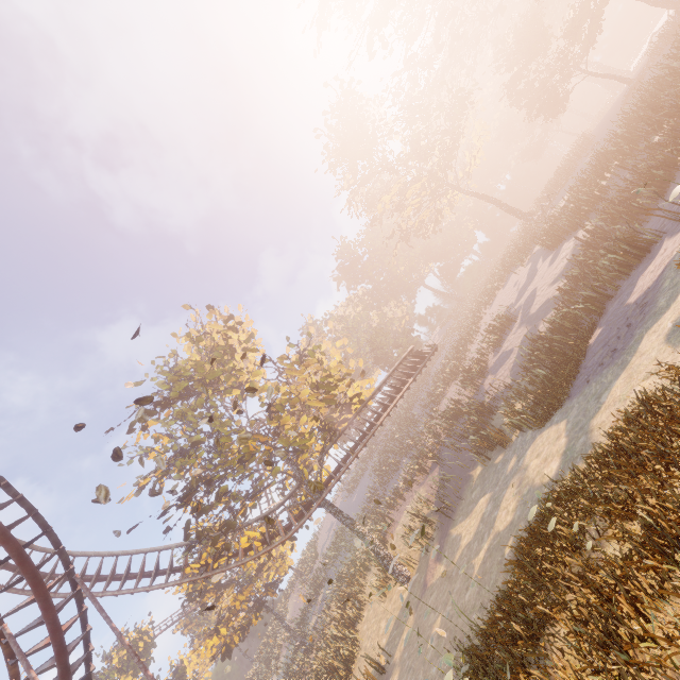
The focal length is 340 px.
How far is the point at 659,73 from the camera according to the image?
2431 cm

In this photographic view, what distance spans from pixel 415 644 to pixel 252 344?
2063cm

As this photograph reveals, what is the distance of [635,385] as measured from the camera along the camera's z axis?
305 inches

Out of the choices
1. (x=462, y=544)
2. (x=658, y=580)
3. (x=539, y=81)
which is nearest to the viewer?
(x=658, y=580)

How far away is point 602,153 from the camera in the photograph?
24.1m

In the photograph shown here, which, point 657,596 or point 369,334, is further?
point 369,334

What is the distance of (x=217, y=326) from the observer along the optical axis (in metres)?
23.5

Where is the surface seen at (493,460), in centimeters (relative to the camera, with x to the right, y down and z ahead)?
(762, 599, 1688)

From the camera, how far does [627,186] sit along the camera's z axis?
19016 millimetres

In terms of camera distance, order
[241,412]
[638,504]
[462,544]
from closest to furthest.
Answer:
[638,504] → [241,412] → [462,544]

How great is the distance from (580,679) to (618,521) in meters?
2.21

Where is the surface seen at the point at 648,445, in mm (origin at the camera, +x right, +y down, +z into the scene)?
(5284, 1810, 5820)

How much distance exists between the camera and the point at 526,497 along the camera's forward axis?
10.2 meters

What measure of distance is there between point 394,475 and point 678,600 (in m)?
37.5

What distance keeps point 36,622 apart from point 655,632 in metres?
17.4

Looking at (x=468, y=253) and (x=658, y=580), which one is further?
(x=468, y=253)

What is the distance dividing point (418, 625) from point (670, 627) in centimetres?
1339

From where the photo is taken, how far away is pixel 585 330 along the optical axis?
44.0 ft

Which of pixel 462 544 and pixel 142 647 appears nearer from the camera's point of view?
pixel 462 544

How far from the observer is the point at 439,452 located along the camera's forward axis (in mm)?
26359

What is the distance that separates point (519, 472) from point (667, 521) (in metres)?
8.38

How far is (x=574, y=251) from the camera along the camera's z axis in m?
21.6

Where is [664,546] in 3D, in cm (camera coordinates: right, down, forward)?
(413, 263, 433)
